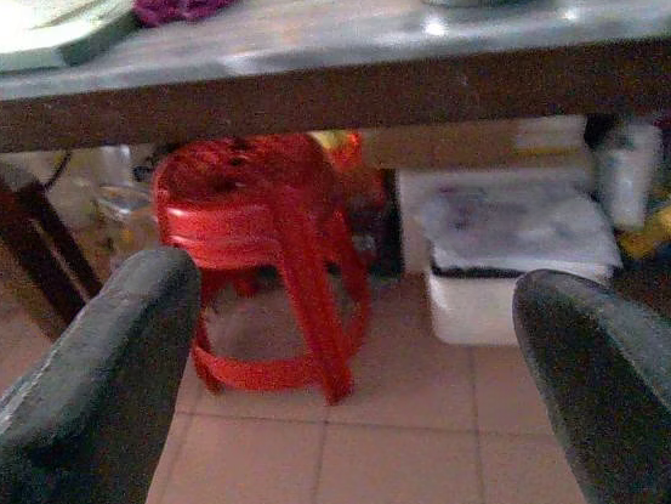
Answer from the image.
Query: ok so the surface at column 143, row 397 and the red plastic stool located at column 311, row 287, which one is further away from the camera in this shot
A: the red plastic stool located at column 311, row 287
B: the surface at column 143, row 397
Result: A: the red plastic stool located at column 311, row 287
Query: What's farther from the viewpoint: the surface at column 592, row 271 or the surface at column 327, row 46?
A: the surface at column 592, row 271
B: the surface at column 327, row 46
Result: A: the surface at column 592, row 271
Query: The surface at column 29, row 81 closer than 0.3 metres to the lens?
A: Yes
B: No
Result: B: No
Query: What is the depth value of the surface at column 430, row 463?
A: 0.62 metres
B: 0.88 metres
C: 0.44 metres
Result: B: 0.88 metres
